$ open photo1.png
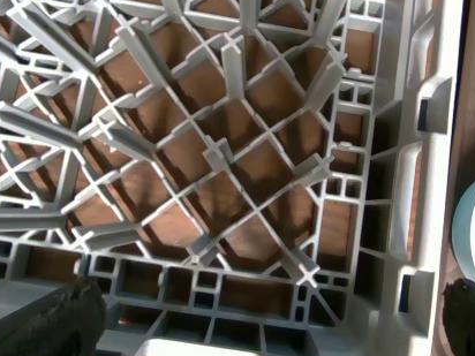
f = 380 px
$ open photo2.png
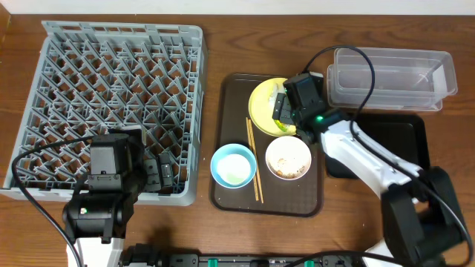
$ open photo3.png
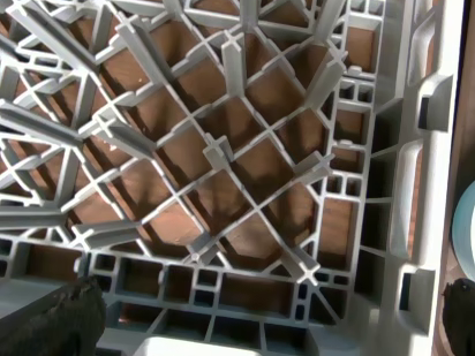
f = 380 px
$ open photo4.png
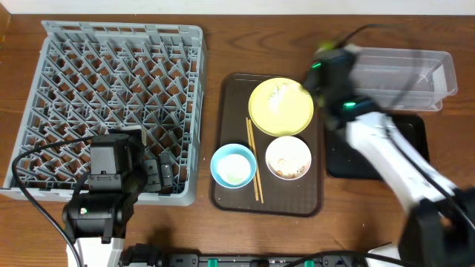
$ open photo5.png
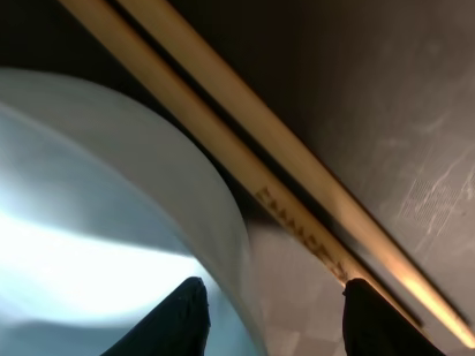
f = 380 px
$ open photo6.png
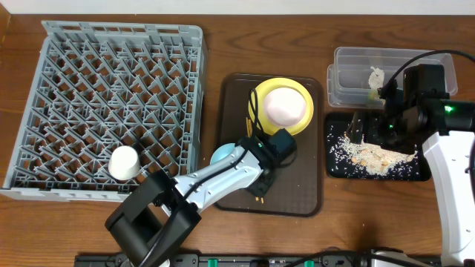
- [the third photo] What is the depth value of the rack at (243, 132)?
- 10.6in
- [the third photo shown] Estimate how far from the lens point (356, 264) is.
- 9.8in
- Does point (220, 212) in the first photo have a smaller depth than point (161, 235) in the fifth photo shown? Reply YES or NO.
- NO
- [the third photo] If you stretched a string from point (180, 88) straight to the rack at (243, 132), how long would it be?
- 2.2in
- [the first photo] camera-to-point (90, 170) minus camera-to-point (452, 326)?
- 7.0in
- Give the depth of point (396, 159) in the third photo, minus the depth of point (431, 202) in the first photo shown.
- 1.8in
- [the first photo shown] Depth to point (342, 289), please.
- 9.7in
